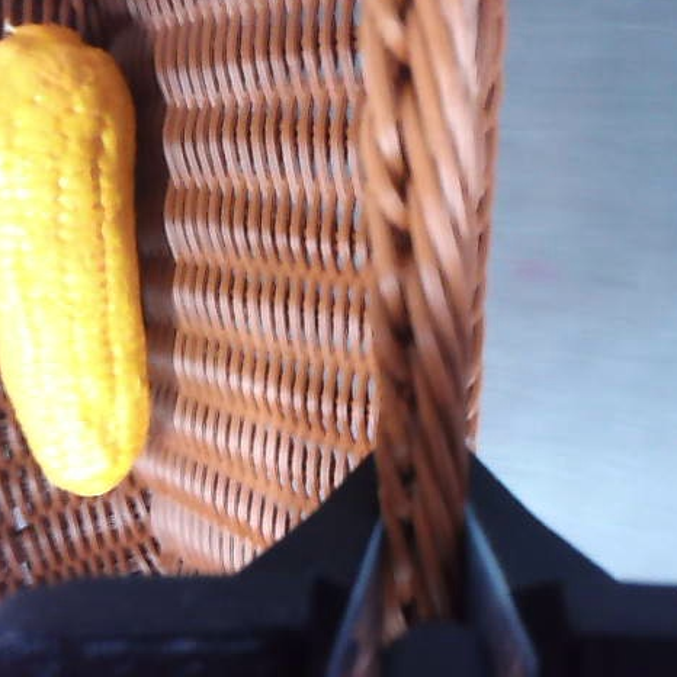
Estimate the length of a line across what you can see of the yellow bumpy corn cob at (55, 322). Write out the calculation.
True size ≈ 14.0 cm
Endpoints: (39, 24), (64, 489)
Size in the image = √((64 − 39)² + (489 − 24)²) = 466 px
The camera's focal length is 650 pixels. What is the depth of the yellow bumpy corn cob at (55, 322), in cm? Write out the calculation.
Distance from the camera = focal length × true size / size in the image = 650 × 14.0 / 466 = 19.5 cm
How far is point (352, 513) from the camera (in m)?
0.095
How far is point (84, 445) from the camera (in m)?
0.203
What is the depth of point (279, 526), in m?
0.195
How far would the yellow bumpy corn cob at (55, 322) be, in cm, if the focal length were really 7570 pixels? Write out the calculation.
Distance from the camera = focal length × true size / size in the image = 7570 × 14.0 / 466 = 227.4 cm
